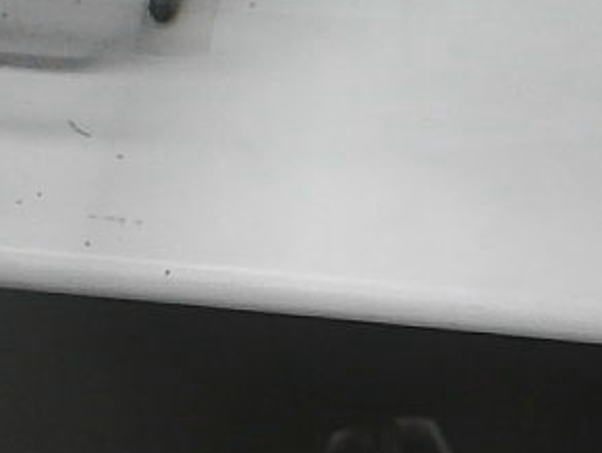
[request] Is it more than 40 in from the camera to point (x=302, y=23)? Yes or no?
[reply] No.
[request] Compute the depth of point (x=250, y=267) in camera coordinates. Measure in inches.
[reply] 14.8 in.
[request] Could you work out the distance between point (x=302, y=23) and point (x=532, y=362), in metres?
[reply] Straight line: 0.687 m.
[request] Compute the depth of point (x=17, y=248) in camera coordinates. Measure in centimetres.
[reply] Looks like 38.5 cm.
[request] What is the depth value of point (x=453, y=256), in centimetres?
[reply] Around 37.0 cm.
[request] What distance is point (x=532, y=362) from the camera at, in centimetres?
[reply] Depth: 102.7 cm.
